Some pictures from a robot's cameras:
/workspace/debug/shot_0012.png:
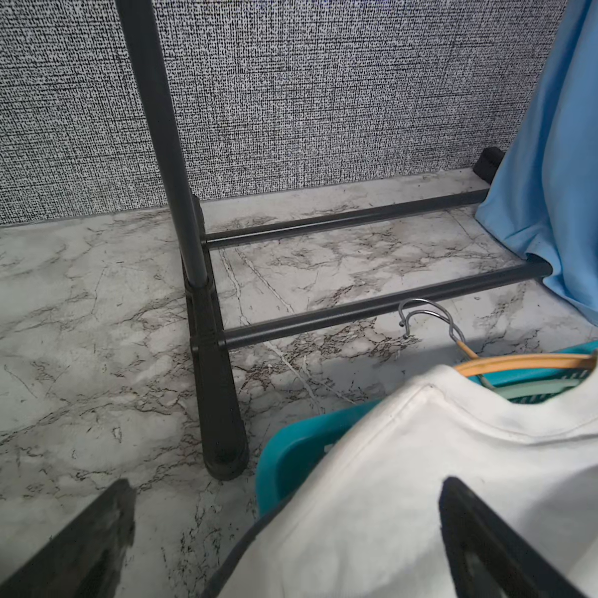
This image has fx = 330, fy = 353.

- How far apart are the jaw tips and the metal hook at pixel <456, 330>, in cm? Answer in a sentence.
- The distance separating the metal hook at pixel <456, 330> from the fingertips is 36.0 centimeters.
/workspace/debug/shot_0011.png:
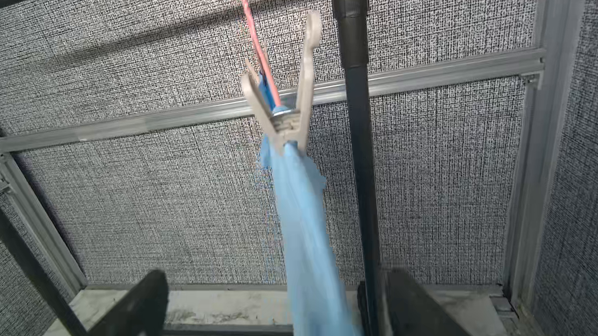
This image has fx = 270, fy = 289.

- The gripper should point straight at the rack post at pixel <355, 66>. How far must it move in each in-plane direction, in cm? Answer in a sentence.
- Lining up the fingers on the rack post at pixel <355, 66> means moving them 7.1 centimeters right and 2.7 centimeters up.
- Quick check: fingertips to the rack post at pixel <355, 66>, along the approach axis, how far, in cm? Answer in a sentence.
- The gripper's remaining advance to be level with the rack post at pixel <355, 66> is 19.4 centimeters.
